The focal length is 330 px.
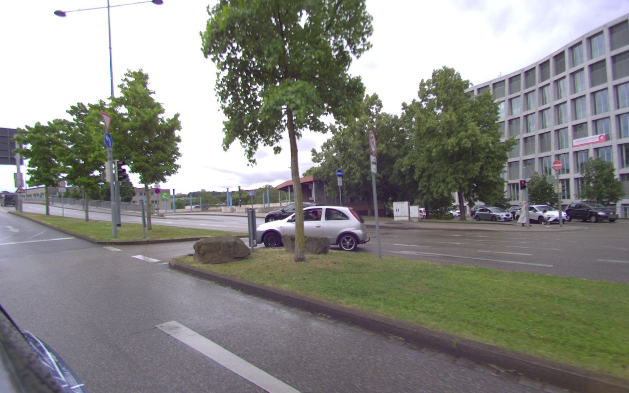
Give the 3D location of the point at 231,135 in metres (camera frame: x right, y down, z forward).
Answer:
(-1.80, -1.35, 7.53)

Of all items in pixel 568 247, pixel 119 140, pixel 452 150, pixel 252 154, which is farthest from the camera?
pixel 452 150

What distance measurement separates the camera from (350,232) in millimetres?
10166

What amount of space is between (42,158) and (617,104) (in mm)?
62210

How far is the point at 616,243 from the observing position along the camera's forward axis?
1170 centimetres

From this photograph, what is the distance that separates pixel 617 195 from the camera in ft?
100

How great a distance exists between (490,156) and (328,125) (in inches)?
818

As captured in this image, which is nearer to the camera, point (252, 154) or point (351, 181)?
point (252, 154)

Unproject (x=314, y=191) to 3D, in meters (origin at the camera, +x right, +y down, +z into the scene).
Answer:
(0.61, -0.42, 36.68)

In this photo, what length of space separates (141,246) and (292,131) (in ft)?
24.6

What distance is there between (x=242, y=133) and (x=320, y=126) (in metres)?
2.51

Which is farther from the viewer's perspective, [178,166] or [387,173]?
[387,173]

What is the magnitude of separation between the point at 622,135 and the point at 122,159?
5421 cm

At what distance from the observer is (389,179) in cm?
2630

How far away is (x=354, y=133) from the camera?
3018 centimetres

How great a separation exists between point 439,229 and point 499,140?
11.5m

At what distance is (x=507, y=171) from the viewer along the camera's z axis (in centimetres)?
2283

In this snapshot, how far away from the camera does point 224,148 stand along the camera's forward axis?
8.43 metres

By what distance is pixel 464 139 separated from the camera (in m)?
20.9

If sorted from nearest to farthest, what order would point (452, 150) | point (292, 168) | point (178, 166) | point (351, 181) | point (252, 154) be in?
point (292, 168), point (252, 154), point (178, 166), point (452, 150), point (351, 181)

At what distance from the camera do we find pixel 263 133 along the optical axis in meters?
8.45

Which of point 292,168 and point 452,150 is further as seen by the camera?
point 452,150

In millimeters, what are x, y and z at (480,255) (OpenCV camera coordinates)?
(4852, 1665, 9306)
